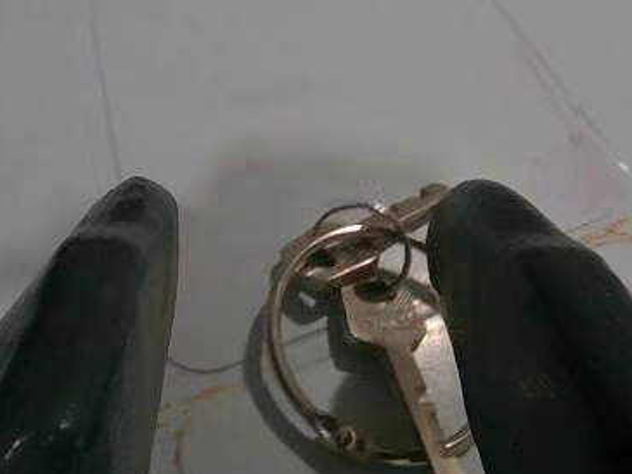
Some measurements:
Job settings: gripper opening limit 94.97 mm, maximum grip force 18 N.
Can you tell how far the keys at column 364, row 327 is from the camera? Roughly 0.121 m.
How far does the point at column 64, row 11 sit from the keys at column 364, row 327? I get 0.111 m.
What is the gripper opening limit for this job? The gripper opening limit is 94.97 mm.
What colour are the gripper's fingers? The gripper's fingers are black.
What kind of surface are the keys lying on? A pale, marked, flat surface
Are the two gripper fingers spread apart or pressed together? The two gripper fingers are spread apart.
